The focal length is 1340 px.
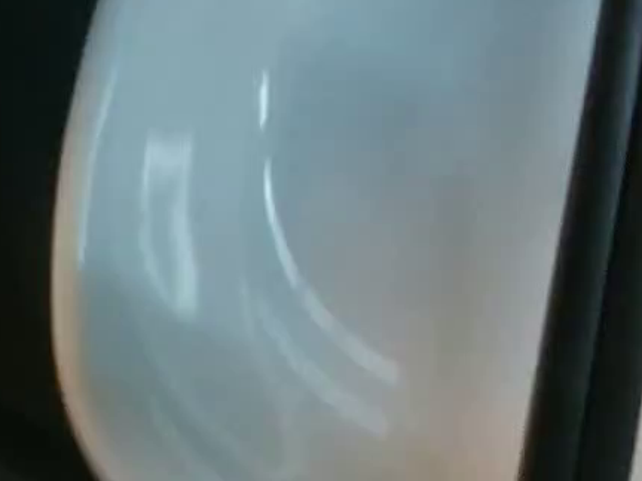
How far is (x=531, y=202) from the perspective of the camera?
0.693 ft

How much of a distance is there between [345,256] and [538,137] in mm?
33

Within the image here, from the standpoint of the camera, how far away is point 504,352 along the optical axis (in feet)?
0.710

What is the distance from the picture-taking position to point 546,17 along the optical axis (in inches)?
8.12

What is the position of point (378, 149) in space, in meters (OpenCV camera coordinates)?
(0.008, -0.014, 0.208)

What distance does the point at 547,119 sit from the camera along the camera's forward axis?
0.209 metres

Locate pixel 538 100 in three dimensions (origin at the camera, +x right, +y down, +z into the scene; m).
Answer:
(0.031, -0.020, 0.208)

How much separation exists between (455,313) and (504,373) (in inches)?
0.48

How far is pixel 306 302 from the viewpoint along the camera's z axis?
21.1 cm

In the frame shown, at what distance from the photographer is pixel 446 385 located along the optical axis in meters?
0.218

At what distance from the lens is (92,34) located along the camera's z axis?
190 mm

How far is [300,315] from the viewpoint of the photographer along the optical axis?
21.1 centimetres

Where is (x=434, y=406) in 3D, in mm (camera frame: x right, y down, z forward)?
(18, 26, 219)

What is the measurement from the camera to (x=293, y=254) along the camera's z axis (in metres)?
0.209
